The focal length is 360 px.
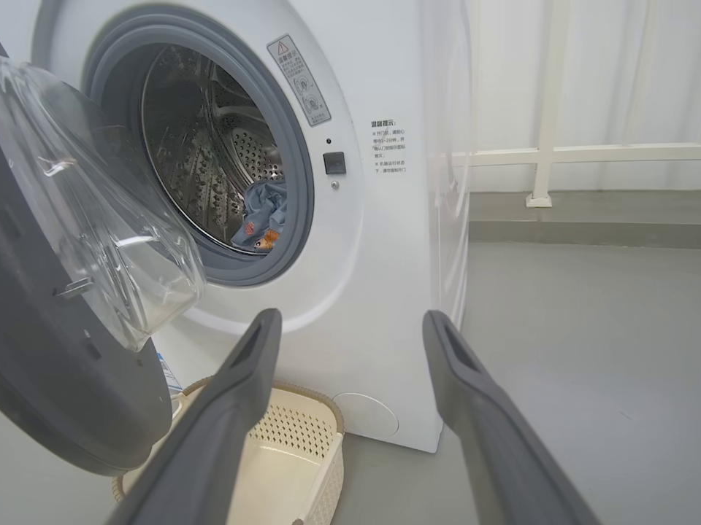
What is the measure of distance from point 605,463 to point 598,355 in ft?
0.858

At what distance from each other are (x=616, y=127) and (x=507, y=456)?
1.409m

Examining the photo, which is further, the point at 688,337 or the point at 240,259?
the point at 688,337

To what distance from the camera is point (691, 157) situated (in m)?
1.067

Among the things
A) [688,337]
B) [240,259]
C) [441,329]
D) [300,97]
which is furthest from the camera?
[688,337]

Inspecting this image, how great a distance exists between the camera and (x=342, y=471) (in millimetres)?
495

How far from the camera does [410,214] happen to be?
36.2 cm

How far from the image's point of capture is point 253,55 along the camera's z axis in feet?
1.179

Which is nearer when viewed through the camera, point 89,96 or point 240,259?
point 89,96

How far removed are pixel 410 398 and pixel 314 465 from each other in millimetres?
221

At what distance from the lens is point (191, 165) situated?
78.8 cm

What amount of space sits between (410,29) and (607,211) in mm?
1142

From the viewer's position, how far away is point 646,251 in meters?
1.062

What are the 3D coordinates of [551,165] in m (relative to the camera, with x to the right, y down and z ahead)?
(0.655, -0.319, 1.214)

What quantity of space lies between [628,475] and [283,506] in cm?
52.0

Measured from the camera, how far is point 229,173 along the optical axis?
0.874m

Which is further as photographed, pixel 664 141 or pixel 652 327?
pixel 664 141

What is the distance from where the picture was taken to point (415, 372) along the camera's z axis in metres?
0.469

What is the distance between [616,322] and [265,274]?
79.5 cm

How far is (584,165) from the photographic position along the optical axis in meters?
1.238

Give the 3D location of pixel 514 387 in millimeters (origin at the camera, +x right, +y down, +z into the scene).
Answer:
(314, 241, 683)

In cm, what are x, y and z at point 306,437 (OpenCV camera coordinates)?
(-7.7, 29.3, 58.0)

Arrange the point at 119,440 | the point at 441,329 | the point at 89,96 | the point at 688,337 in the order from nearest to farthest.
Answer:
the point at 441,329 < the point at 119,440 < the point at 89,96 < the point at 688,337
